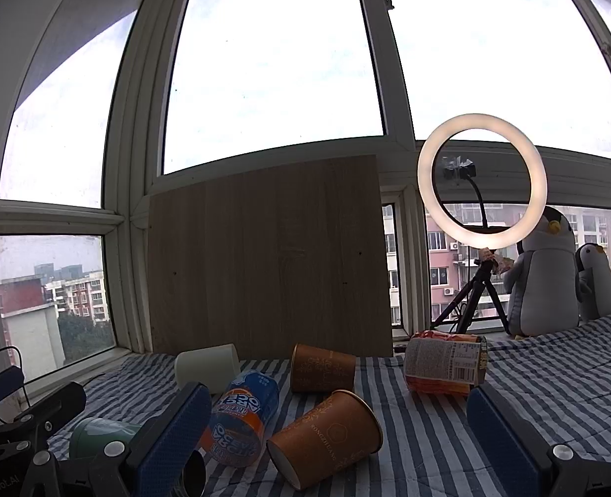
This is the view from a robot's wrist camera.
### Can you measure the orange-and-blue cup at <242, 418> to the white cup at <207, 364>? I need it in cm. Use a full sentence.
A straight line from the orange-and-blue cup at <242, 418> to the white cup at <207, 364> would be 19.4 centimeters long.

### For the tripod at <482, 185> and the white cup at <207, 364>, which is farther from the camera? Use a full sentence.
Between the tripod at <482, 185> and the white cup at <207, 364>, the object deeper in the scene is the tripod.

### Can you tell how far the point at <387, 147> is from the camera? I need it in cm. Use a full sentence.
In camera coordinates, the point at <387, 147> has a depth of 62.9 centimeters.

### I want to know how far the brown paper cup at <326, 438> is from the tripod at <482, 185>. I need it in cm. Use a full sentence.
The segment joining the brown paper cup at <326, 438> and the tripod at <482, 185> has a length of 58.1 centimeters.

